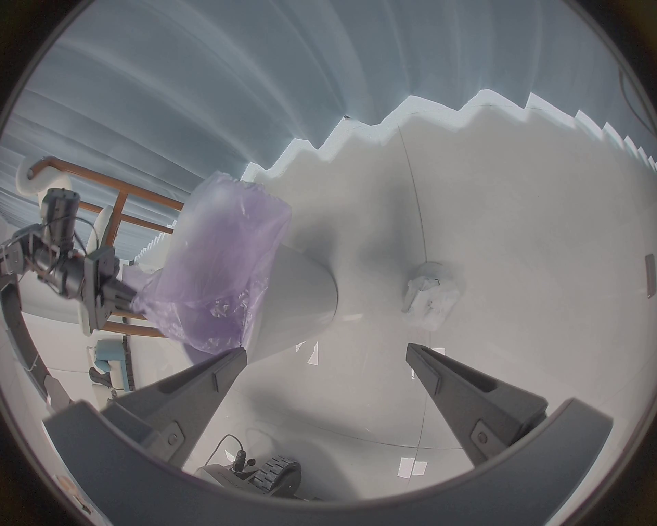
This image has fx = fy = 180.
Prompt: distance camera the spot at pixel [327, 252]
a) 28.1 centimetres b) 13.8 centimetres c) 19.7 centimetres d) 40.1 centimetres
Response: d

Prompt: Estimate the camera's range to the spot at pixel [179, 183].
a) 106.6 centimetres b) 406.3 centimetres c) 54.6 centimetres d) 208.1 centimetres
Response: c

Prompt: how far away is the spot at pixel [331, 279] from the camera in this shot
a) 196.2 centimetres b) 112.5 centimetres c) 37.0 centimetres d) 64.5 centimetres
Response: c

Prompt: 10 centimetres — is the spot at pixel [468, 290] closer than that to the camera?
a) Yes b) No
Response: b

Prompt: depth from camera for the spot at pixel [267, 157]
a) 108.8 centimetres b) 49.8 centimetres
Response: b

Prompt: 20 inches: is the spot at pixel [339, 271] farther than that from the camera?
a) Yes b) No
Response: b

